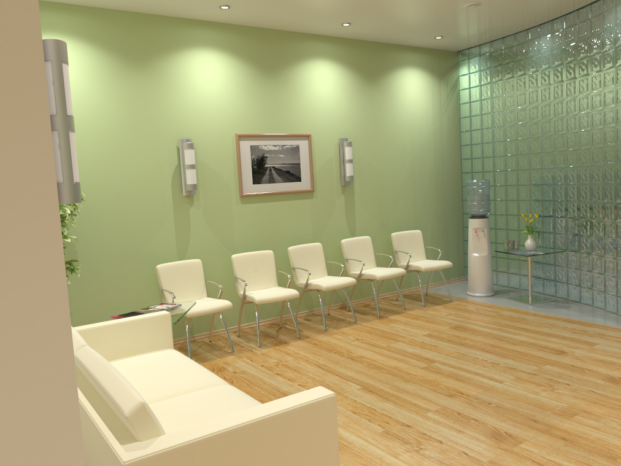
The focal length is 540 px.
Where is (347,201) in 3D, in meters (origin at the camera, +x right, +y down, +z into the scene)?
(0.47, -0.40, 6.88)

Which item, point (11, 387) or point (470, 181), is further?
point (470, 181)

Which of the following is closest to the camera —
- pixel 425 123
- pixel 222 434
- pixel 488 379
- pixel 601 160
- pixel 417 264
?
pixel 222 434

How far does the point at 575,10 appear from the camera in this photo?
20.1ft

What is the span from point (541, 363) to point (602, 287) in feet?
6.79

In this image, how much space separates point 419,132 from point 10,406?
6.92m

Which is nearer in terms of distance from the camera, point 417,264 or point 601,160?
point 601,160

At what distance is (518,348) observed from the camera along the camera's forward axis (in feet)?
16.2

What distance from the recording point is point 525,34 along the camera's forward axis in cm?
686

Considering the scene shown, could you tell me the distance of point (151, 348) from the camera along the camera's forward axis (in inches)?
150

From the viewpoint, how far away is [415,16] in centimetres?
601

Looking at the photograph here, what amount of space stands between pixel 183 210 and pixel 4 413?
4.57 meters

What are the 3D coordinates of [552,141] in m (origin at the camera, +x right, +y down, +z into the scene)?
(2.95, -1.11, 6.63)

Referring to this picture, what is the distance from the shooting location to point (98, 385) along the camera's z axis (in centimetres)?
220

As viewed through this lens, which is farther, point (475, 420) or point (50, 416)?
point (475, 420)

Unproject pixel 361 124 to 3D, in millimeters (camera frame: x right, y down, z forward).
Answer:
(655, -1380, 6951)

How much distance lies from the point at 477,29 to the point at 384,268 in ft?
10.3

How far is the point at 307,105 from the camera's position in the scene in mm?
6471

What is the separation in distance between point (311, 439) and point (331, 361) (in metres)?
2.71

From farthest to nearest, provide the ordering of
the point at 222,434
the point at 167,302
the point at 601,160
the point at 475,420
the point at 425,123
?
the point at 425,123
the point at 601,160
the point at 167,302
the point at 475,420
the point at 222,434

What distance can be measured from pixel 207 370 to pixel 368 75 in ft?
15.8

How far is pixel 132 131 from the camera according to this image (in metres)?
5.35

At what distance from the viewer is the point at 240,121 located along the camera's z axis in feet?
19.7
